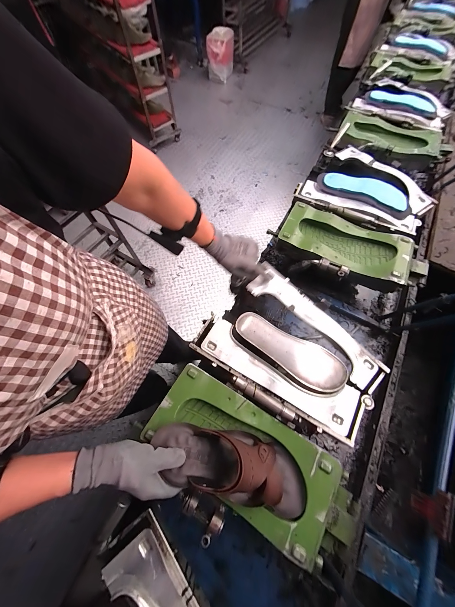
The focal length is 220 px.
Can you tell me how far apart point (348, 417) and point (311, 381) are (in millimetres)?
106

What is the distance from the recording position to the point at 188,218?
1.334ft

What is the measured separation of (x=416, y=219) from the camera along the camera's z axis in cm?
67.8

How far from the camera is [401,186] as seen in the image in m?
0.697

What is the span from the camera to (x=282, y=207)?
174.3cm

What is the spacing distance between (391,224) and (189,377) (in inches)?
28.27

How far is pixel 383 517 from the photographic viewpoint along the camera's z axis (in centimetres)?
96.3

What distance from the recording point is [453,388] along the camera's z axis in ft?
1.261

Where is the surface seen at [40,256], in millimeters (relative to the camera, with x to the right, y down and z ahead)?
(-160, -40, 185)

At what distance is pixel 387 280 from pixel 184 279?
1.197 meters

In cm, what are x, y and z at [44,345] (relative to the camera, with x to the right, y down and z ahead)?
(-16.3, 3.7, 19.2)

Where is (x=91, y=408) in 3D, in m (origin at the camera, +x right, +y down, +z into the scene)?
(-0.218, 0.169, 0.347)

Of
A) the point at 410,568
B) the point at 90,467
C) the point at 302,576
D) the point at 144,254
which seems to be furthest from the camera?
the point at 144,254

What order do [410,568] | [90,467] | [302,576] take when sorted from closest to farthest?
1. [90,467]
2. [302,576]
3. [410,568]

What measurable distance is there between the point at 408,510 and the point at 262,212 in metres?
1.910

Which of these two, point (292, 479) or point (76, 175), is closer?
point (76, 175)

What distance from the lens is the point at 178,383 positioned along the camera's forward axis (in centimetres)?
46.3

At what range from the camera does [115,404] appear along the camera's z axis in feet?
1.713

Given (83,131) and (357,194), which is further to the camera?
(357,194)

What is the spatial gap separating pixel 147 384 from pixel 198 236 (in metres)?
0.808

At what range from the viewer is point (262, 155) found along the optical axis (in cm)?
203.1

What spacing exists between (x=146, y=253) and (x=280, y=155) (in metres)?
1.575

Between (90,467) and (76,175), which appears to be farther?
(90,467)
